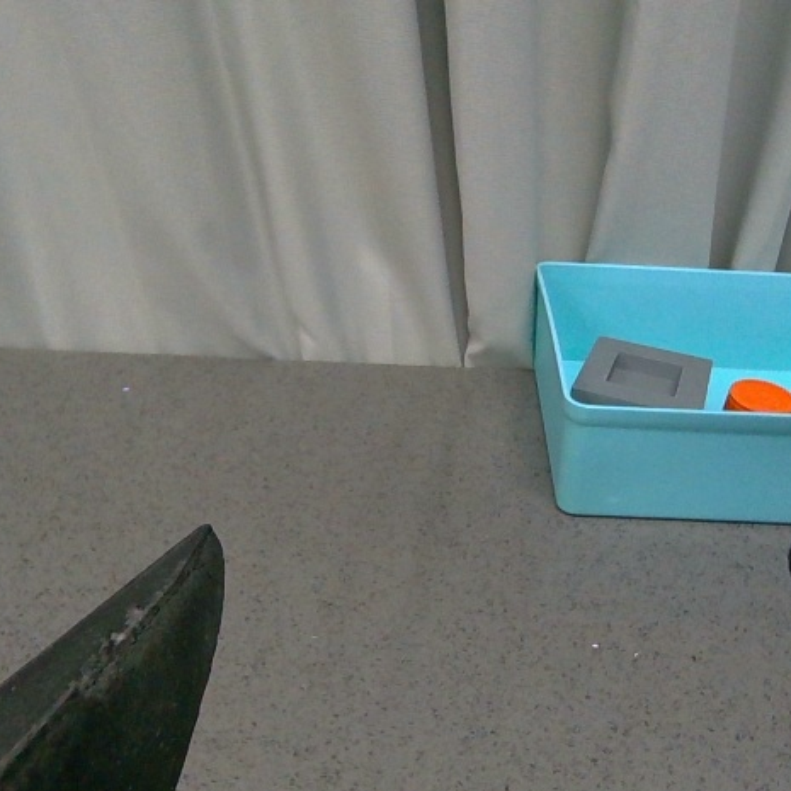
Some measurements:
**How far to the left or right of where the gripper is pointing is the box near (664, 463)? No need to be exact.**
0.14 metres to the right

**Report the depth value at the box near (664, 463). No need to be exact.**
~0.45 metres

